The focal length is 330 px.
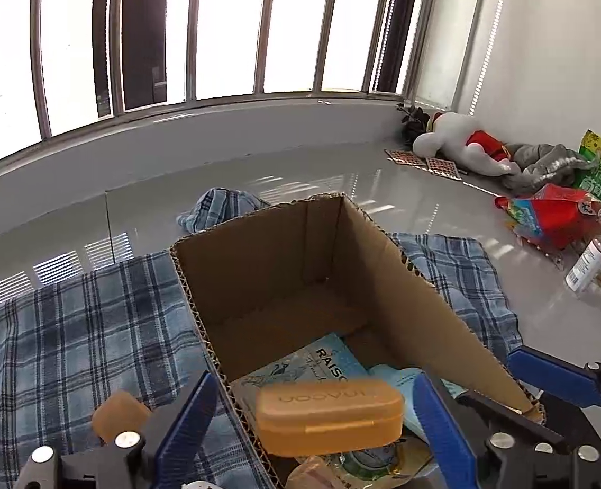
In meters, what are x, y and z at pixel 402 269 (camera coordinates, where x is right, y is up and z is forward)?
(0.065, -0.015, 0.200)

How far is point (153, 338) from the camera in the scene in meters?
0.244

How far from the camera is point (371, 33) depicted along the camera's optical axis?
544mm

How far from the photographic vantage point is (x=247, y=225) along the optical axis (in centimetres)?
21.8

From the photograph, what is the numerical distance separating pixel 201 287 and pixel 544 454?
22.0 centimetres

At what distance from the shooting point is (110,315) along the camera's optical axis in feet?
0.837

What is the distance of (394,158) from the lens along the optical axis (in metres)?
0.587

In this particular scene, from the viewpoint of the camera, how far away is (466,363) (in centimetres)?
16.3

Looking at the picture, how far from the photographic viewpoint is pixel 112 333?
24.2cm

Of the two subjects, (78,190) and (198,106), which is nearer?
(78,190)

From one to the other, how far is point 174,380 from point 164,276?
10.8 centimetres

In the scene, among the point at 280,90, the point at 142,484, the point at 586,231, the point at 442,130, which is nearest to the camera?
the point at 142,484

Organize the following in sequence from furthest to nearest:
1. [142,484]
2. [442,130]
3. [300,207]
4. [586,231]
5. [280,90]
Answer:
1. [442,130]
2. [280,90]
3. [586,231]
4. [300,207]
5. [142,484]

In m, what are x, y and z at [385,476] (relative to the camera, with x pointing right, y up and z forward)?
(0.044, -0.120, 0.135)

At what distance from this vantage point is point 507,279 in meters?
0.350

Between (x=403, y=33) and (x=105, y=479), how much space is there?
0.931 metres

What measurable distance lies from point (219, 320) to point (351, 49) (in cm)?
56.2

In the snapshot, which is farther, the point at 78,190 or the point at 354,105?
the point at 354,105

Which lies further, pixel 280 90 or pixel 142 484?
pixel 280 90

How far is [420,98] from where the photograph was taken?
2.471 feet

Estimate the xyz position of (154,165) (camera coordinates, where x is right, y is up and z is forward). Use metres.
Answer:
(-0.220, 0.124, 0.447)

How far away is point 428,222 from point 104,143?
1.533 feet

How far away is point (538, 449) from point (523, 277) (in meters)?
0.377
